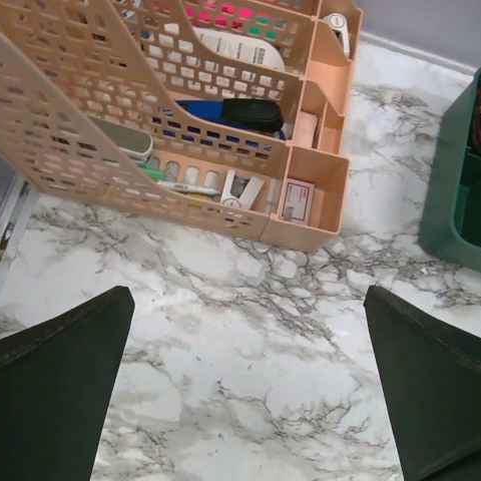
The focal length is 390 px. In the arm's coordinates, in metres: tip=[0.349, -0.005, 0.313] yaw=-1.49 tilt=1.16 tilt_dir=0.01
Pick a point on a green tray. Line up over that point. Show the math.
Green tray: pixel (478, 224)
Spot straight below the gripper: (217, 335)
Error right in the picture ≈ 0.303 m
Error up in the picture ≈ 0.128 m
Picture right, in the arm's axes = (cos(yaw), sin(yaw)) = (cos(-1.49), sin(-1.49)) = (0.081, -0.997)
Picture up, in the arm's axes = (-sin(yaw), cos(yaw)) = (0.997, 0.081)
Move = error right × picture right + error up × picture up = 0.303 × (0.081, -0.997) + 0.128 × (0.997, 0.081) = (0.152, -0.292) m
Goal = tip + move = (0.349, -0.005) + (0.152, -0.292) = (0.501, -0.297) m
Distance to move = √(0.152² + (-0.292)²) = 0.329 m
Lined up before moving (within 0.02 m)? 0.329 ≥ 0.02, so no
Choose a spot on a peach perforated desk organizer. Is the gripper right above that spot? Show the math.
Peach perforated desk organizer: pixel (124, 54)
Spot straight below the gripper: (217, 335)
Error right in the picture ≈ -0.089 m
Error up in the picture ≈ 0.212 m
Picture right, in the arm's axes = (cos(yaw), sin(yaw)) = (cos(-1.49), sin(-1.49)) = (0.081, -0.997)
Picture up, in the arm's axes = (-sin(yaw), cos(yaw)) = (0.997, 0.081)
Move = error right × picture right + error up × picture up = -0.089 × (0.081, -0.997) + 0.212 × (0.997, 0.081) = (0.204, 0.106) m
Goal = tip + move = (0.349, -0.005) + (0.204, 0.106) = (0.553, 0.101) m
Distance to move = √(0.204² + 0.106²) = 0.230 m
Lined up (within 0.02 m)? 0.230 ≥ 0.02, so no
